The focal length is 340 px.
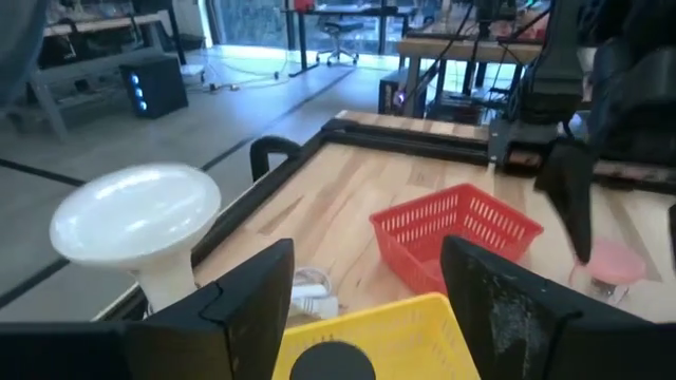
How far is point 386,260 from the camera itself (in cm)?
38.7

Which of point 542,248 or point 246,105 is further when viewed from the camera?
point 246,105

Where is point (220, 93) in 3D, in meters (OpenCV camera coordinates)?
(-1.385, -1.153, 3.934)

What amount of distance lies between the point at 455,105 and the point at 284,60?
10.404 ft

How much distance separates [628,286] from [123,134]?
3472 mm

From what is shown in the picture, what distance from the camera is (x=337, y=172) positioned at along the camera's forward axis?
1.910ft

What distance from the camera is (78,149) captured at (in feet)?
8.92

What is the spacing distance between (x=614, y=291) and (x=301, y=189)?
404 mm

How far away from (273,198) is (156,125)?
312.1cm

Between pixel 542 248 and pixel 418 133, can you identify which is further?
pixel 418 133

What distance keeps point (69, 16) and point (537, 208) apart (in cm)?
399.4

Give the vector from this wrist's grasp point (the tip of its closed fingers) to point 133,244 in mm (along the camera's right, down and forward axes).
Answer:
(-121, 8, 72)

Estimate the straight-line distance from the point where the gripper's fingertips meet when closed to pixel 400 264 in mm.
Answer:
252

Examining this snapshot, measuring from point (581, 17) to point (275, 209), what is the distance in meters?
0.42

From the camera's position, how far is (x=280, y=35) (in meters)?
4.78

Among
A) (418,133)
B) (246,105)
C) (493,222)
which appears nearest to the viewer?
(493,222)

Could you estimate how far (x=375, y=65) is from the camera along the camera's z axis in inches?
192.06

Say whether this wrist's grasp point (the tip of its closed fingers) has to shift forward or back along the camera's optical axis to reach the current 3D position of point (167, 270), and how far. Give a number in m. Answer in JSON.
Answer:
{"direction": "forward", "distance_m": 0.108}

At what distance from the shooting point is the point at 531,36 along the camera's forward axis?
1.69 m

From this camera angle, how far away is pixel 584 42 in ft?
1.11

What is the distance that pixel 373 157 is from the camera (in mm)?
628

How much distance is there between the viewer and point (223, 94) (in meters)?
3.89

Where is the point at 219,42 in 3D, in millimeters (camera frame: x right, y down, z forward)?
(-1781, -2215, 5000)

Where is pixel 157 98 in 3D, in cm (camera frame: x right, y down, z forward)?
(-174.8, -90.8, 325.7)

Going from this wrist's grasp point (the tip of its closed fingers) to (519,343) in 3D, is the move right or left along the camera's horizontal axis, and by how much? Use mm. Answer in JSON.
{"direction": "right", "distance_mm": 26}

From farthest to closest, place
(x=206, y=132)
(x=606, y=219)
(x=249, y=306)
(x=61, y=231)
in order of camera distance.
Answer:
1. (x=206, y=132)
2. (x=606, y=219)
3. (x=61, y=231)
4. (x=249, y=306)

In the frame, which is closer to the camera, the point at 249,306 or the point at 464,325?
the point at 249,306
